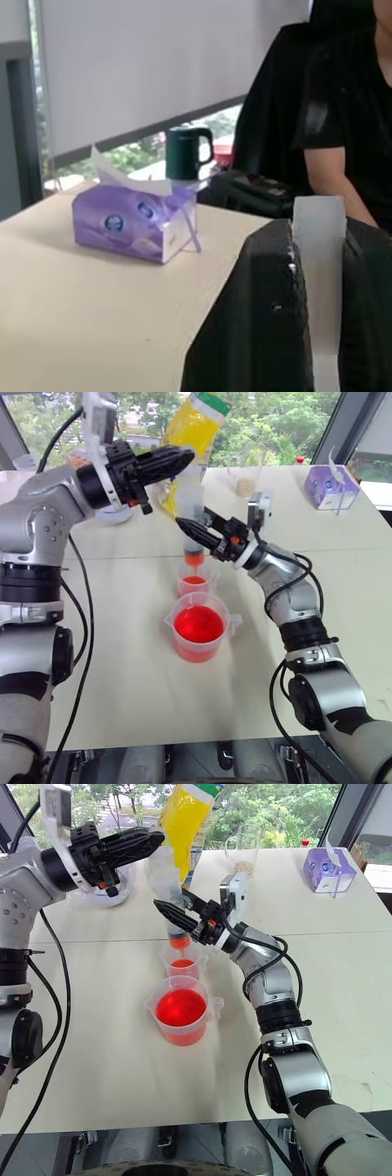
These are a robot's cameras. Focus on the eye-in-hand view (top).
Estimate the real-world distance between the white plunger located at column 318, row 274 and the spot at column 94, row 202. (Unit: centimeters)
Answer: Around 54.7 cm.
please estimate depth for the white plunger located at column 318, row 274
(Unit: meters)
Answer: 0.090 m or so.
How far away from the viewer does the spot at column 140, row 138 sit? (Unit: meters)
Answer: Approximately 1.290 m.
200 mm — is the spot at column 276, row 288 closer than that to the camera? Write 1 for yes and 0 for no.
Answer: 1
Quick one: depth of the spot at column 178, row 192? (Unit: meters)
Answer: It's roughly 0.639 m from the lens.
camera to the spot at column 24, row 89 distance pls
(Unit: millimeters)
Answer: Estimated at 1042 mm.
